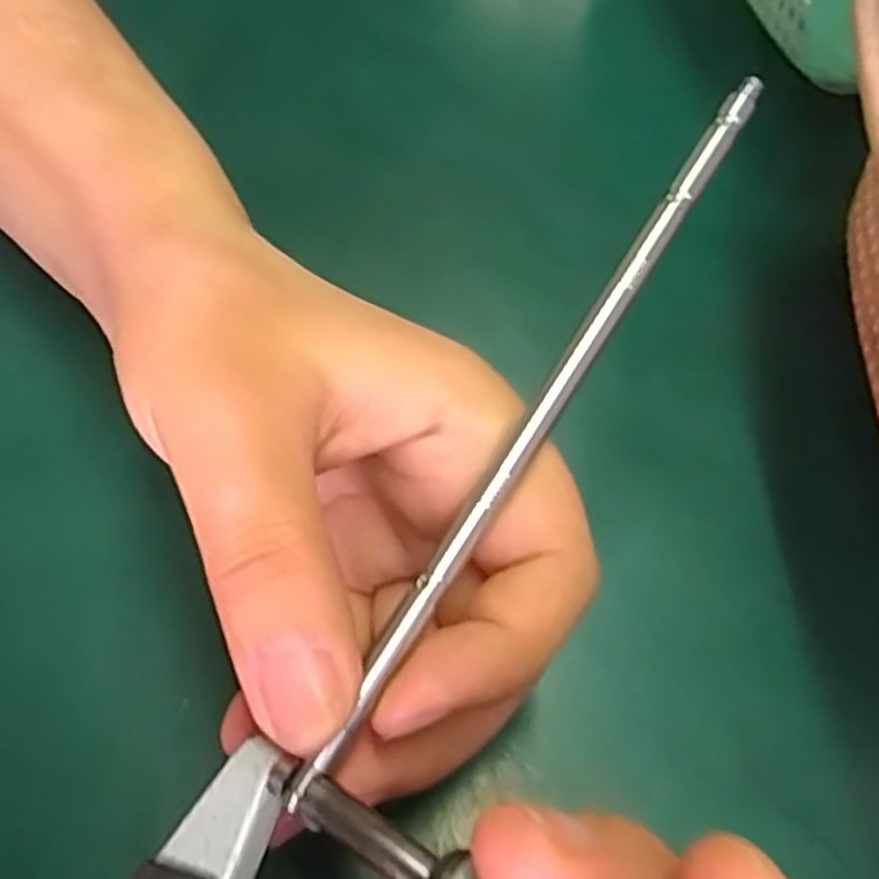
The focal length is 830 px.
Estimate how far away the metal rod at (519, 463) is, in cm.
15.0
